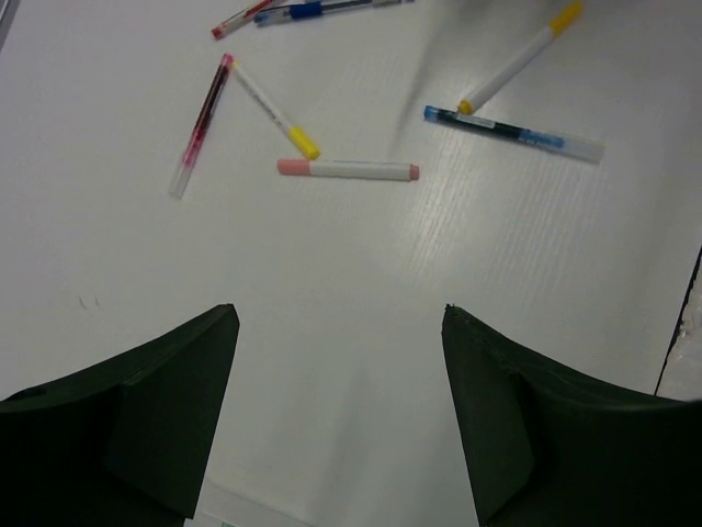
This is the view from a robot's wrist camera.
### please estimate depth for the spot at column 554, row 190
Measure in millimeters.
331

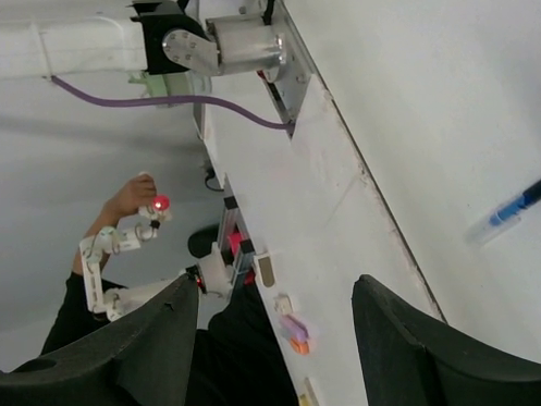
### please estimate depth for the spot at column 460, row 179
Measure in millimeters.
301

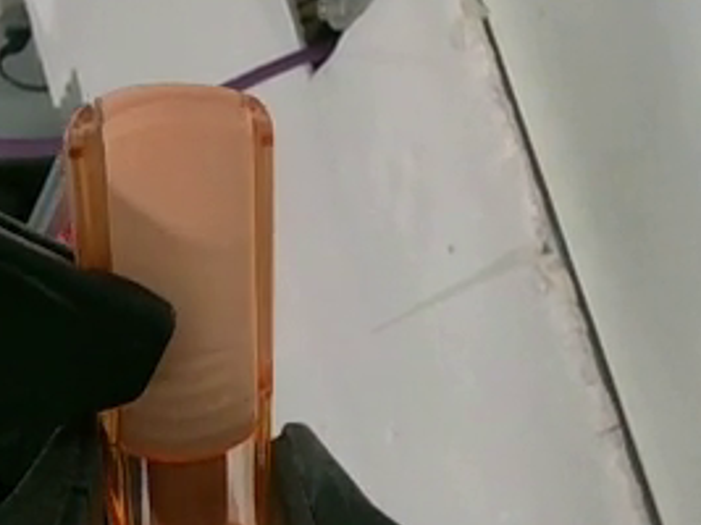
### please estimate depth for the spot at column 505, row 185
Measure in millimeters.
385

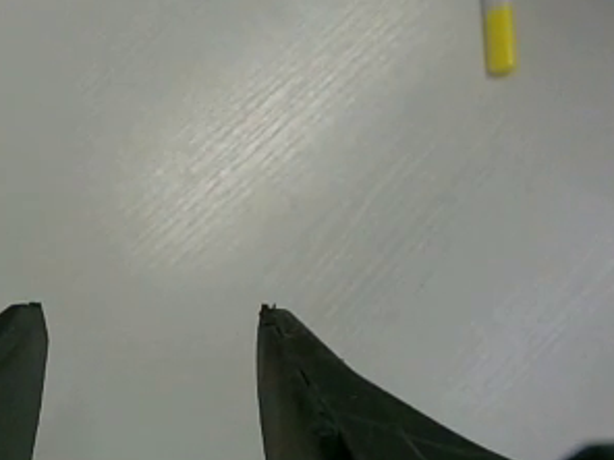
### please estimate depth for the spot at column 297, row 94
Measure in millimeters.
380

